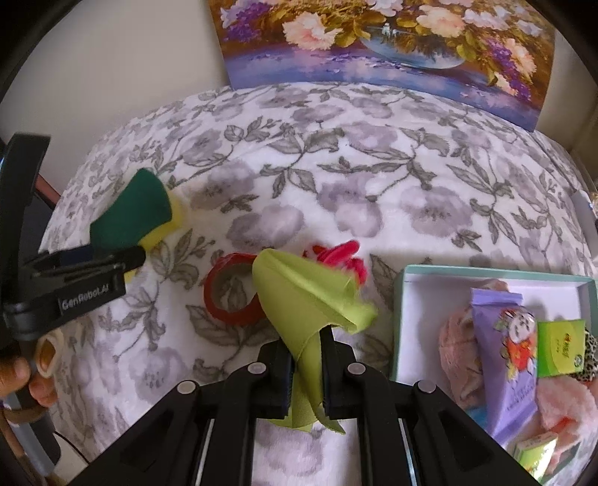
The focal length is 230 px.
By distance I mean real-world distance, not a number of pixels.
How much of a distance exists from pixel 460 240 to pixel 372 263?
0.089m

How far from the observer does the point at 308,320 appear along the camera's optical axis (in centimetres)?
9.5

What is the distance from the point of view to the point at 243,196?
0.214m

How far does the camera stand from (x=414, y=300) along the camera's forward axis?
15.6cm

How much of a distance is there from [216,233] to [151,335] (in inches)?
4.59

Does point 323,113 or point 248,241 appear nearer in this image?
point 248,241

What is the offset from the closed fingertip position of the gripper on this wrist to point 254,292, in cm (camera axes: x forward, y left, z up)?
(4.7, 3.9, 1.4)

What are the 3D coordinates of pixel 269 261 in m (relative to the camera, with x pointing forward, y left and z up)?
(0.119, 0.017, 0.001)

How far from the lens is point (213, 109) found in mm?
297

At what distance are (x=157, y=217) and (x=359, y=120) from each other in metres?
0.248

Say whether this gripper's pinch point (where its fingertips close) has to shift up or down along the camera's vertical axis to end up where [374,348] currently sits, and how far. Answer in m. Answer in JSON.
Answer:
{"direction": "down", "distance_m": 0.024}

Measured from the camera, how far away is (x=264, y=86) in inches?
11.97

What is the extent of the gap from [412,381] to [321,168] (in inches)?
7.98

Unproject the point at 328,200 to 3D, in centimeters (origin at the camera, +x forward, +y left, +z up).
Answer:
(19.9, -2.3, 5.6)

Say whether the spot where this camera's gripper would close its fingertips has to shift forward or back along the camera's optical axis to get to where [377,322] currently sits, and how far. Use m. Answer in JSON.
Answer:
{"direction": "forward", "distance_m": 0.028}

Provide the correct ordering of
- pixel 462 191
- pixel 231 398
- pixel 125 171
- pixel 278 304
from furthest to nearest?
pixel 125 171
pixel 462 191
pixel 278 304
pixel 231 398

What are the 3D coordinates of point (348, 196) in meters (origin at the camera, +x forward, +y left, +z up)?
(0.198, -0.041, 0.060)

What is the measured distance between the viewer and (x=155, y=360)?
164 mm

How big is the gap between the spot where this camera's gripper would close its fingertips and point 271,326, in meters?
0.045

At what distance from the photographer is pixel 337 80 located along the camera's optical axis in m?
0.286

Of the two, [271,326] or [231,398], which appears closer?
[231,398]

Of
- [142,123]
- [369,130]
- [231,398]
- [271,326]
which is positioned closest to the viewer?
[231,398]

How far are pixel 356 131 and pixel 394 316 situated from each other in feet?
0.618

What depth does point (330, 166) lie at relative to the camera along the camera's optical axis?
213 millimetres

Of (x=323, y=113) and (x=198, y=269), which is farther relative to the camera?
(x=323, y=113)

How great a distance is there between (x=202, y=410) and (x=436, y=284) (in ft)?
0.558

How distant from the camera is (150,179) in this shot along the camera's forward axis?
0.528 ft
